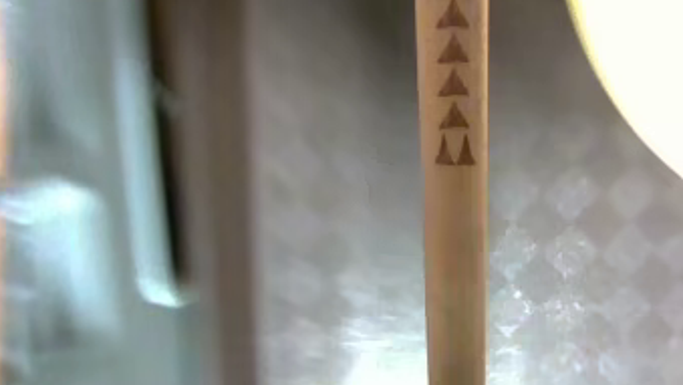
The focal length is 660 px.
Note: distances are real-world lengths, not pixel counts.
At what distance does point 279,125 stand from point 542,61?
0.08m

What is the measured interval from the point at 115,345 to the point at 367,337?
0.07 meters

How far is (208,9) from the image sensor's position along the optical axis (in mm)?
189

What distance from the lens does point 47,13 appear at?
18.6cm

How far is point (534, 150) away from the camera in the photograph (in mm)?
185

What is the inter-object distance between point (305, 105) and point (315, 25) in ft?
0.07

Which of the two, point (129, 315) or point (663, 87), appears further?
point (129, 315)

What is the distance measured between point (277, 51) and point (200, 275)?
6.8cm

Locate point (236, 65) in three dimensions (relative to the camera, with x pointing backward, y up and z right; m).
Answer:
(-0.191, 0.035, -0.028)

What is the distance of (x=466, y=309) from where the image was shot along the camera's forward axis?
81mm

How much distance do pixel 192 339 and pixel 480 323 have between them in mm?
136

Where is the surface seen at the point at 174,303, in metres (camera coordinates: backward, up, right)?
(-0.200, -0.032, -0.047)

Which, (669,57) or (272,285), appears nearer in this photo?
(669,57)

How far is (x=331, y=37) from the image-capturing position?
18.8cm

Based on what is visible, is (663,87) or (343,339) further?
(343,339)

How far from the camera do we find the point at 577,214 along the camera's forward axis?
0.612ft

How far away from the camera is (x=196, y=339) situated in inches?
7.92

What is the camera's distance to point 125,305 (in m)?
0.20

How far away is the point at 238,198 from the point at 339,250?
3.2cm

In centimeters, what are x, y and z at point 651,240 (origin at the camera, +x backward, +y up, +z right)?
(-18.5, -1.4, 9.4)

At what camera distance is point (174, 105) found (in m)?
0.19
